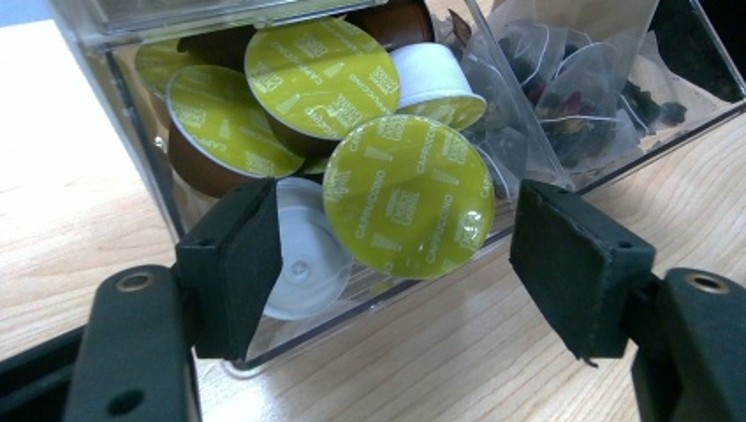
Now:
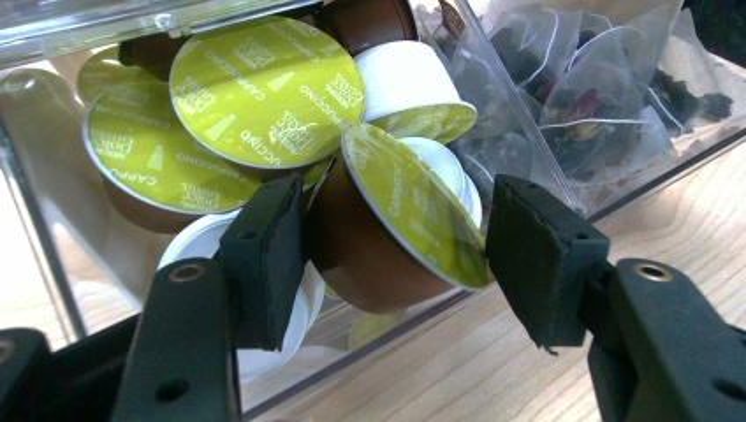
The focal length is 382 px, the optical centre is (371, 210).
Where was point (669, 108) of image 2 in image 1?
[637, 112]
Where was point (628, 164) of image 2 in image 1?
[605, 156]
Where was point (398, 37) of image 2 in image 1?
[419, 40]
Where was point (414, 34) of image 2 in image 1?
[432, 37]
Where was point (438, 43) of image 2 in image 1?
[450, 47]
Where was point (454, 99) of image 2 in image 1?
[470, 93]
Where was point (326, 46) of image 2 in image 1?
[367, 43]
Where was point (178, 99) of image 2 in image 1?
[253, 79]
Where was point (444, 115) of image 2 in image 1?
[459, 106]
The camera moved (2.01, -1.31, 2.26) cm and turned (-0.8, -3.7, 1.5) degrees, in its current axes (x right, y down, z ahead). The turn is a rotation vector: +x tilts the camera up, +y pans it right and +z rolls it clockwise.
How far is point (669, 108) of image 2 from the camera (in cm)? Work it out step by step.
In image 1: (637, 112)
Lens distortion: small
Without the rotation = (637, 112) rotated by (0.8, 3.7, -1.5) degrees = (674, 94)
Shift in y = 94 - 108 = -14 px
Pixels from centre = 94 - 210 = -116 px
Depth = (focal length · move down - pixels from centre · move ahead) / shift = (382 · (-1.31) - (-116) · 2.26) / (-14) = (-500.42 - (-262.16)) / (-14) = -238.26 / (-14) = 17.0 cm
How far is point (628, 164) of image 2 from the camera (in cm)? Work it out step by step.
In image 1: (605, 156)
Lens distortion: small
Without the rotation = (605, 156) rotated by (0.8, 3.7, -1.5) degrees = (639, 141)
Shift in y = 141 - 164 = -23 px
Pixels from centre = 141 - 210 = -69 px
Depth = (focal length · move down - pixels from centre · move ahead) / shift = (382 · (-1.31) - (-69) · 2.26) / (-23) = (-500.42 - (-155.94)) / (-23) = -344.48 / (-23) = 15.0 cm
